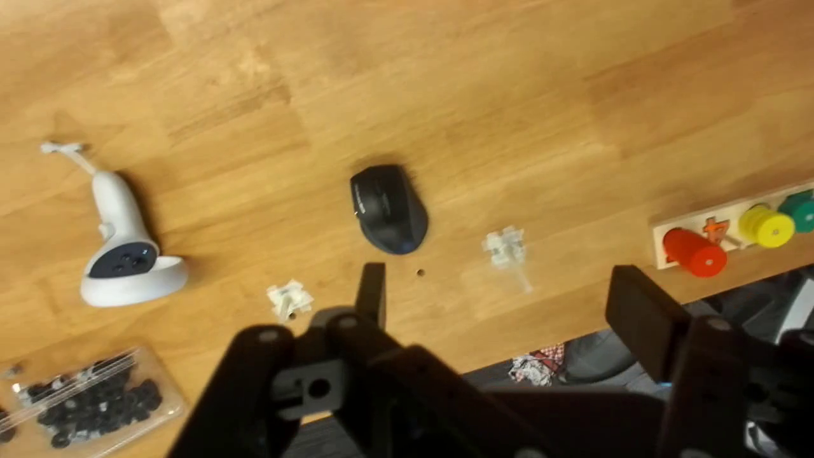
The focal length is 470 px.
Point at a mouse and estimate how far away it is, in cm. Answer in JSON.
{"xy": [389, 210], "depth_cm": 46.5}
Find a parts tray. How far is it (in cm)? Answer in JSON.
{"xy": [170, 399], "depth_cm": 56.9}
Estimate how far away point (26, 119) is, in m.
0.459
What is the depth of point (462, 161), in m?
0.484
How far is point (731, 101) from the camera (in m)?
0.472
